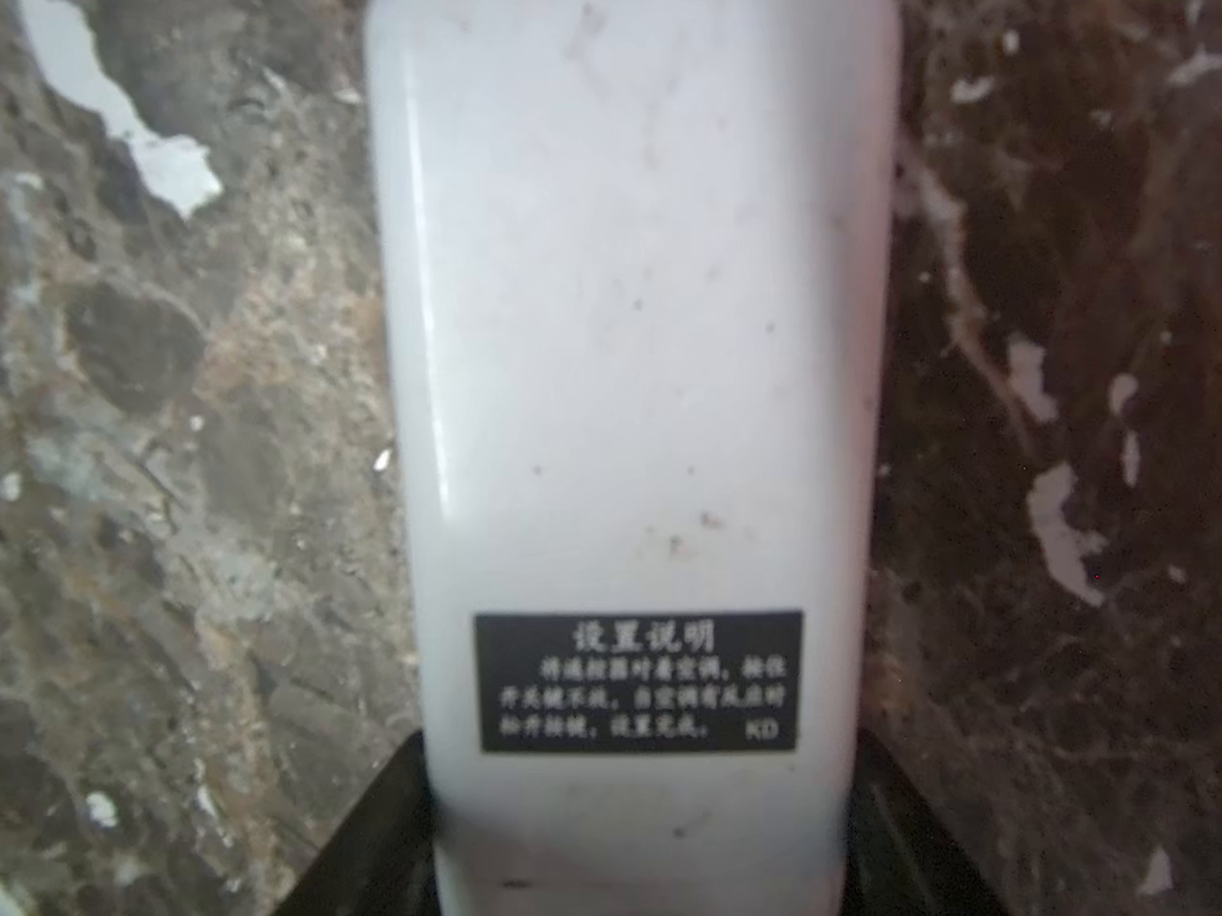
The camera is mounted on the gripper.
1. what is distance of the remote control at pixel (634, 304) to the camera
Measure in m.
0.064 metres.
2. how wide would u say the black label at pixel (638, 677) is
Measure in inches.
0.6 inches or so.
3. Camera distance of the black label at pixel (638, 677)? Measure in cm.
The depth is 7.1 centimetres.
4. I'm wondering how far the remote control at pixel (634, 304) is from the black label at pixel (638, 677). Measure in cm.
3.8 centimetres
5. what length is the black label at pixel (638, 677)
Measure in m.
Best guess, 0.036 metres.
